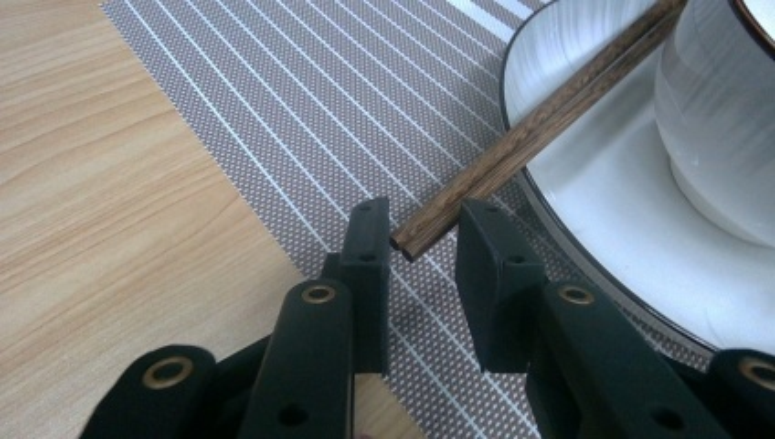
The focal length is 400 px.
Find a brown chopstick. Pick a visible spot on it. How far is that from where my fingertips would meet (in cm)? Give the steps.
Where the fingertips would meet: at (421, 246), depth ≈ 11.4 cm
Brown chopstick: at (507, 156), depth ≈ 11.7 cm
Ahead = object depth − fingertip depth = 11.7 − 11.4 = 0.3 cm
Right of the fingertips ≈ 2.6 cm
Down from the fingertips ≈ -2.6 cm
Distance = √(ahead² + right² + down²) = √(0.3² + 2.6² + (-2.6)²) = 3.7 cm
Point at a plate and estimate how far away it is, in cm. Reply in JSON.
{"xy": [673, 267], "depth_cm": 13.5}
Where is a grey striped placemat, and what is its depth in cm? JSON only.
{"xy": [331, 94], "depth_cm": 17.8}
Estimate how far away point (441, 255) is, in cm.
14.1
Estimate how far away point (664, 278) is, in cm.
13.3
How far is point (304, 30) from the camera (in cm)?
19.9
